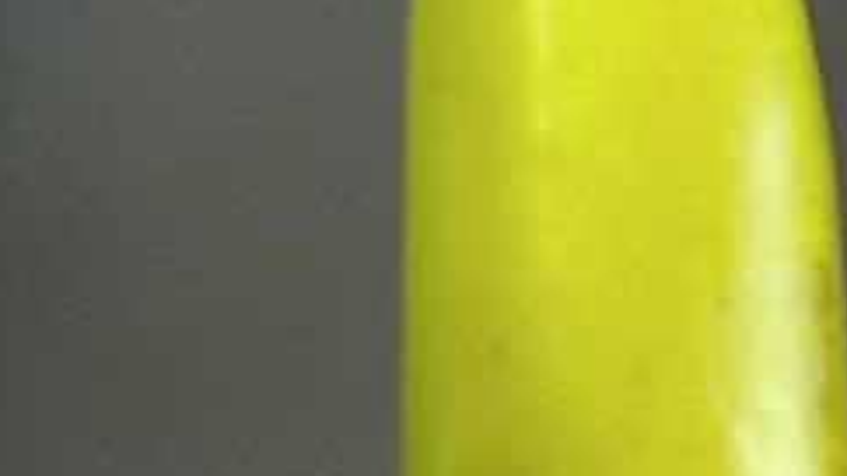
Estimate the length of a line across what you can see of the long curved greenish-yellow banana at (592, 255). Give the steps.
Physical span ≈ 3.5 cm
Edges: (407, 255), (838, 255)
Span in pixels = 838 - 407 = 431 px
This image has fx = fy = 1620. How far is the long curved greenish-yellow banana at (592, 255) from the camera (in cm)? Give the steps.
Distance from the camera = focal length * physical span / span in pixels = 1620 * 3.5 / 431 = 13.2 cm
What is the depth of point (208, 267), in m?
0.53
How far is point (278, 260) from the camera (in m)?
0.51
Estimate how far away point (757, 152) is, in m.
0.13
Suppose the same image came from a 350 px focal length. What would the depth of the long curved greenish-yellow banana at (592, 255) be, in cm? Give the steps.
Distance from the camera = focal length * physical span / span in pixels = 350 * 3.5 / 431 = 2.8 cm
